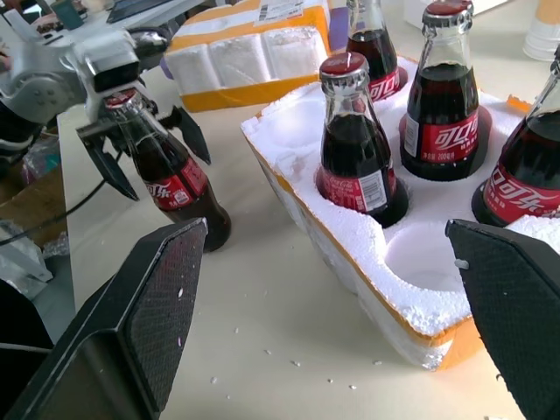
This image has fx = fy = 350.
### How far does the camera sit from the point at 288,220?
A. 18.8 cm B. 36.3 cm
B

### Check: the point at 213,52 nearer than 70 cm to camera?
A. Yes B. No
A

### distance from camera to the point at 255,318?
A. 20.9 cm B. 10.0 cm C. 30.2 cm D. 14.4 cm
C

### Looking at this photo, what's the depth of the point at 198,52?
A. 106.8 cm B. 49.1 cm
B

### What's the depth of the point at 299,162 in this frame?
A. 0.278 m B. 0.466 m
A

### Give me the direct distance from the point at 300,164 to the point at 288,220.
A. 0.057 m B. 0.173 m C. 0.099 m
C

